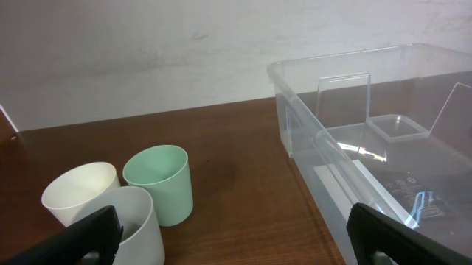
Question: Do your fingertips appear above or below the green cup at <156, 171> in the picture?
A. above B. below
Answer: B.

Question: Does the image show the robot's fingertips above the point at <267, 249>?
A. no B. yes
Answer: B.

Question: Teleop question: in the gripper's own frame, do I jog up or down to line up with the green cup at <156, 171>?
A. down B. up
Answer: A.

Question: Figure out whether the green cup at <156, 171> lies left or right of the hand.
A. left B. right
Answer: A.

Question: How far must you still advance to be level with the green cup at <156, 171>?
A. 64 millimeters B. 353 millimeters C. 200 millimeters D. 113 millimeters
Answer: C.

